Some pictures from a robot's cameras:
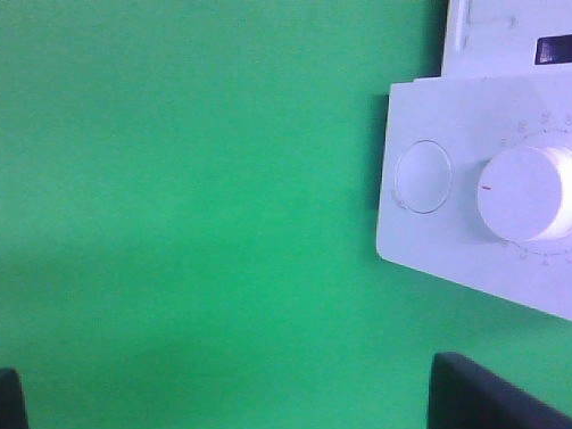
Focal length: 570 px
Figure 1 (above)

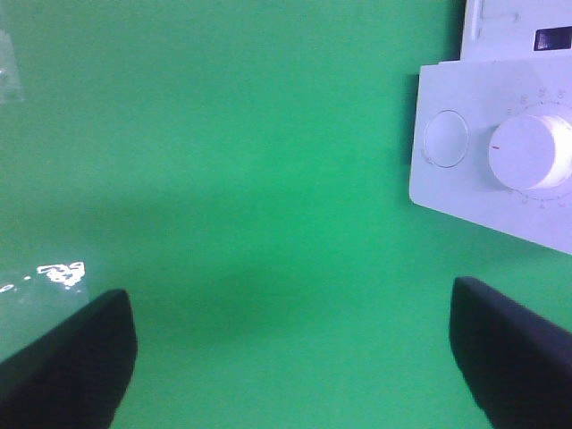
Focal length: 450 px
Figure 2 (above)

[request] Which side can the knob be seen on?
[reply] right
